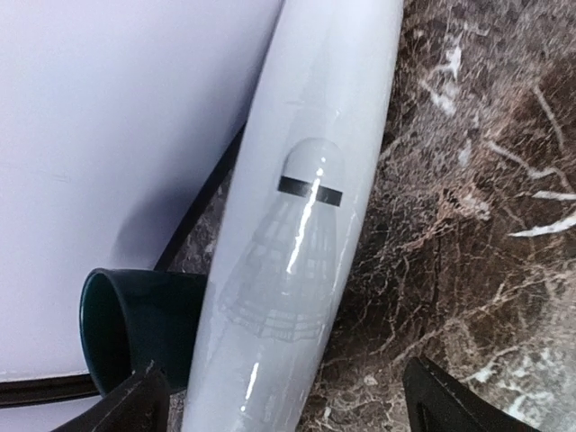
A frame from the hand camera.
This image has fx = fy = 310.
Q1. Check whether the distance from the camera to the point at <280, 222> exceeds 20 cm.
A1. no

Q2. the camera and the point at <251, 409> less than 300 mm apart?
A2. yes

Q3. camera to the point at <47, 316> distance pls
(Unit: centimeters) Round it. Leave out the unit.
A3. 25

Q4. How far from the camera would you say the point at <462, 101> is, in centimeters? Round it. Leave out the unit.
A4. 14

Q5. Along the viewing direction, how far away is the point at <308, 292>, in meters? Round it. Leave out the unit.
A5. 0.12

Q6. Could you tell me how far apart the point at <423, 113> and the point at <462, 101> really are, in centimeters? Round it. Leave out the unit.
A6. 2

